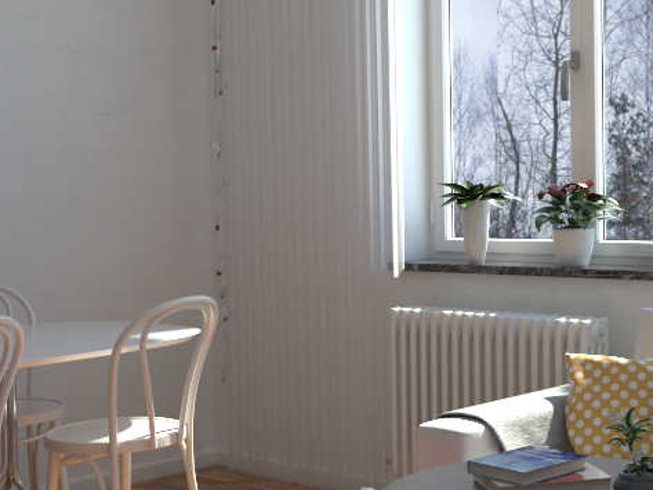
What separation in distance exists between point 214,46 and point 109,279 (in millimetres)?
1137

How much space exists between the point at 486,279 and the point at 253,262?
1196 millimetres

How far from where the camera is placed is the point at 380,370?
188 inches

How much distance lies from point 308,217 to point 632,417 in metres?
3.10

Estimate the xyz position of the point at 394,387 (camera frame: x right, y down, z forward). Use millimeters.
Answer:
(250, 522, 4506)

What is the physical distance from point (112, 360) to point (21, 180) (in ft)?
5.56

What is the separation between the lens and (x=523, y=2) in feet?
15.1

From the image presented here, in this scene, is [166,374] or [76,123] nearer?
[76,123]

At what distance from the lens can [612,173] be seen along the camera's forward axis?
4341 mm

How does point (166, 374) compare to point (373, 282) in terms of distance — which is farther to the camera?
point (166, 374)

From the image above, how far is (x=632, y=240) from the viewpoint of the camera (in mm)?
4289

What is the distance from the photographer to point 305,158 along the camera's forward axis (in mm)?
4991

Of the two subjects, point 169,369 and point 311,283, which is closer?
point 311,283

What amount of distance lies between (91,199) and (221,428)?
3.94ft

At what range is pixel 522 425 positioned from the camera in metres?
3.24

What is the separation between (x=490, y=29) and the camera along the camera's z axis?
471cm

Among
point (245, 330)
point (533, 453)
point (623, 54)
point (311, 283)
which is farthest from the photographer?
point (245, 330)

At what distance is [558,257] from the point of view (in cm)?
426

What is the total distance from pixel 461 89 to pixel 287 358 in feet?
4.34

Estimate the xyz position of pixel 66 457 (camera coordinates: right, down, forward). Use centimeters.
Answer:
(-72, 60, 357)

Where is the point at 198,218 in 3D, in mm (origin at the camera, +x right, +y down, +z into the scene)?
(-560, -116, 5517)

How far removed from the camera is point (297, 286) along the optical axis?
199 inches

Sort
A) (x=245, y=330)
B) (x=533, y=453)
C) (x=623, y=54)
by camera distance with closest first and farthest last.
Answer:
1. (x=533, y=453)
2. (x=623, y=54)
3. (x=245, y=330)
